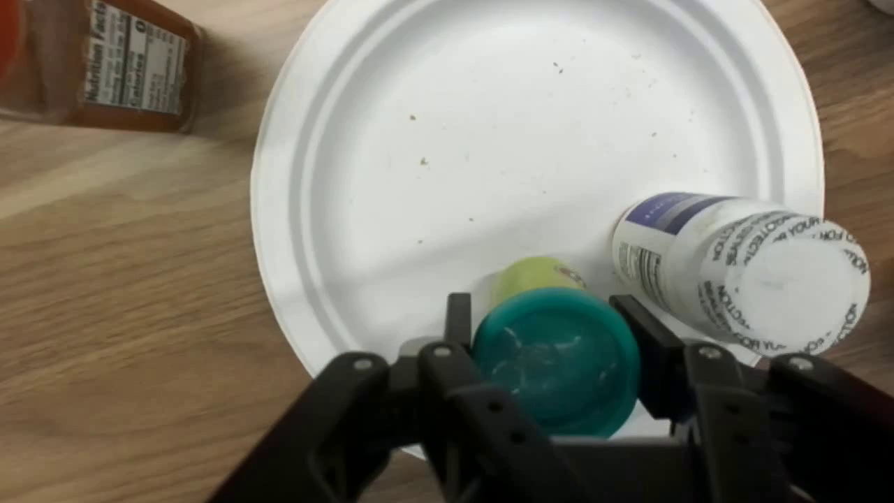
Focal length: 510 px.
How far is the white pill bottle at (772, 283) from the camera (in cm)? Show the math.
Real span ≈ 8.7 cm
Edge pixels: (613, 233), (863, 312)
Span in the image = √((863 − 613)² + (312 − 233)²) = 262 px
Depth = focal length × real span ÷ span in the image = 510 × 8.7 ÷ 262 = 16.9 cm
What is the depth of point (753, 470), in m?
0.079
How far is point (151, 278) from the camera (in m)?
0.215
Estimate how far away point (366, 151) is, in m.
0.205
